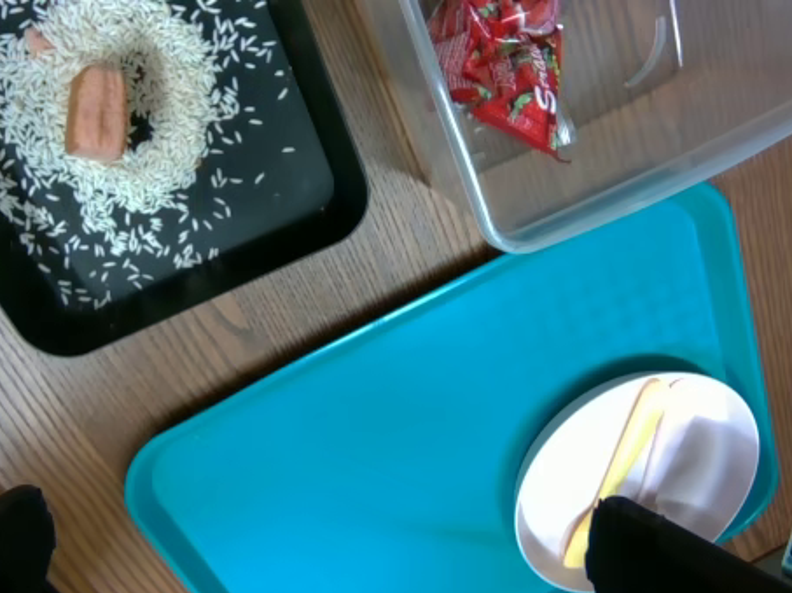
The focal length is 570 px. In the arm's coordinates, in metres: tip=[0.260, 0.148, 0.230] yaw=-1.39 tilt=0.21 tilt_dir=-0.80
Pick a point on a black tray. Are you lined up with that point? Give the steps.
Black tray: pixel (278, 230)
Where the gripper would land: (248, 236)
Error right in the image ≈ 0.017 m
Error up in the image ≈ 0.004 m
Image right, in the arm's axes = (cos(yaw), sin(yaw)) = (cos(-1.39), sin(-1.39)) = (0.180, -0.984)
Image up, in the arm's axes = (-sin(yaw), cos(yaw)) = (0.984, 0.180)
Move = error right × image right + error up × image up = 0.017 × (0.180, -0.984) + 0.004 × (0.984, 0.180) = (0.007, -0.016) m
Goal = tip + move = (0.260, 0.148) + (0.007, -0.016) = (0.267, 0.132) m
Length of the move = √(0.007² + (-0.016)²) = 0.017 m
Lined up (within 0.02 m)? 0.017 < 0.02, so yes
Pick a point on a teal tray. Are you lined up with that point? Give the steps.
Teal tray: pixel (322, 497)
Where the gripper would land: (248, 236)
Error right in the image ≈ 0.045 m
Error up in the image ≈ -0.179 m
Image right, in the arm's axes = (cos(yaw), sin(yaw)) = (cos(-1.39), sin(-1.39)) = (0.180, -0.984)
Image up, in the arm's axes = (-sin(yaw), cos(yaw)) = (0.984, 0.180)
Move = error right × image right + error up × image up = 0.045 × (0.180, -0.984) + (-0.179) × (0.984, 0.180) = (-0.168, -0.076) m
Goal = tip + move = (0.260, 0.148) + (-0.168, -0.076) = (0.092, 0.072) m
Length of the move = √((-0.168)² + (-0.076)²) = 0.184 m
Lined up (within 0.02 m)? 0.184 ≥ 0.02, so no
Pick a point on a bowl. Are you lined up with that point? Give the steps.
Bowl: pixel (691, 478)
Where the gripper would land: (248, 236)
Error right in the image ≈ 0.324 m
Error up in the image ≈ -0.188 m
Image right, in the arm's axes = (cos(yaw), sin(yaw)) = (cos(-1.39), sin(-1.39)) = (0.180, -0.984)
Image up, in the arm's axes = (-sin(yaw), cos(yaw)) = (0.984, 0.180)
Move = error right × image right + error up × image up = 0.324 × (0.180, -0.984) + (-0.188) × (0.984, 0.180) = (-0.127, -0.353) m
Goal = tip + move = (0.260, 0.148) + (-0.127, -0.353) = (0.133, -0.205) m
Length of the move = √((-0.127)² + (-0.353)²) = 0.375 m
Lined up (within 0.02 m)? 0.375 ≥ 0.02, so no
